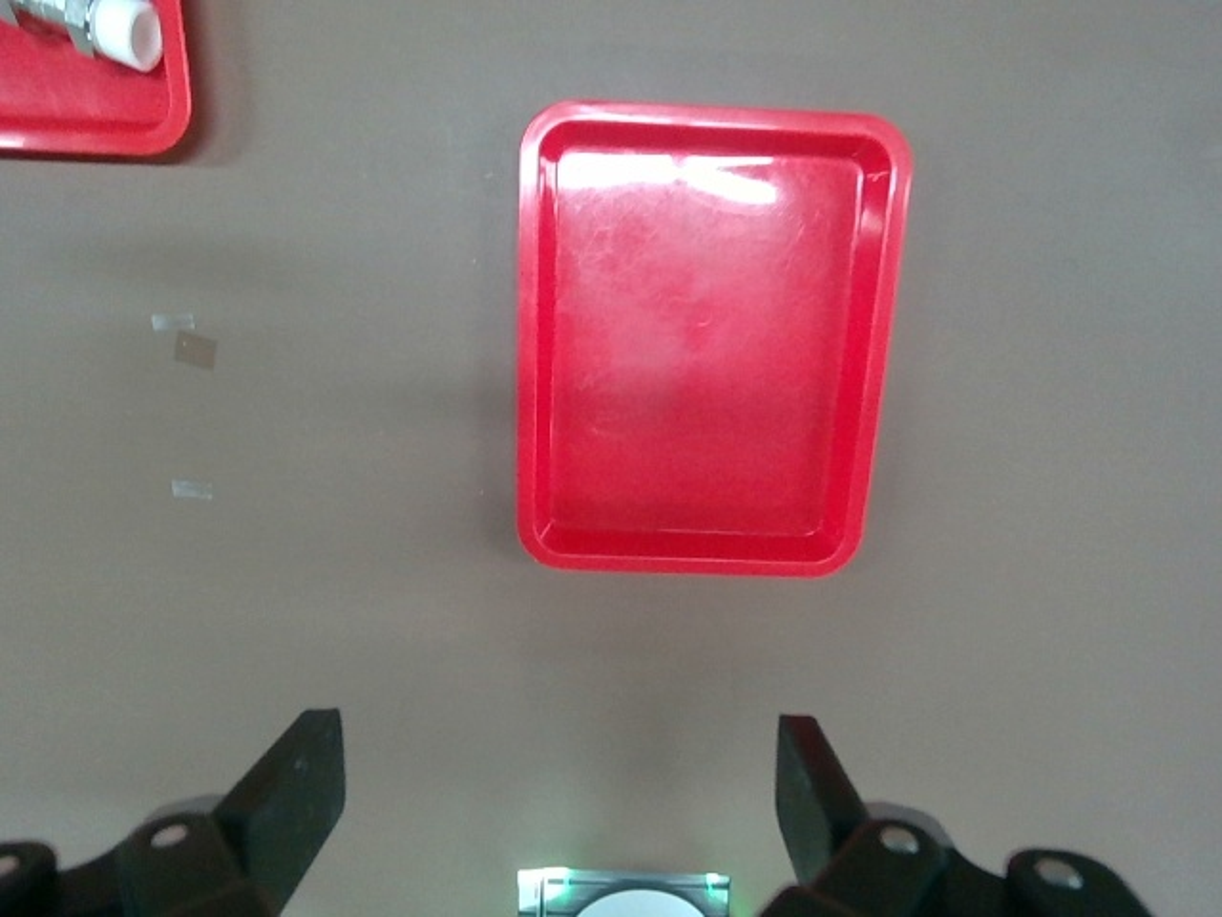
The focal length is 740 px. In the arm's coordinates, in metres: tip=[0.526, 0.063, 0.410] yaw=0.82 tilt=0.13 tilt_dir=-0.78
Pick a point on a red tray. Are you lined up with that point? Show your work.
Red tray: at (545, 342)
Going straight down, the gripper lands at: (597, 408)
Error right in the image ≈ -0.037 m
Error up in the image ≈ 0.052 m
Image right, in the arm's axes = (cos(yaw), sin(yaw)) = (cos(0.82), sin(0.82)) = (0.682, 0.731)
Image up, in the arm's axes = (-sin(yaw), cos(yaw)) = (-0.731, 0.682)
Move = error right * image right + error up * image up = -0.037 * (0.682, 0.731) + 0.052 * (-0.731, 0.682) = (-0.063, 0.008) m
New position = tip + move = (0.526, 0.063) + (-0.063, 0.008) = (0.463, 0.071) m
Distance to move = sqrt((-0.063)^2 + 0.008^2) = 0.064 m
Lined up (within 0.02 m)? 0.064 >= 0.02, so no
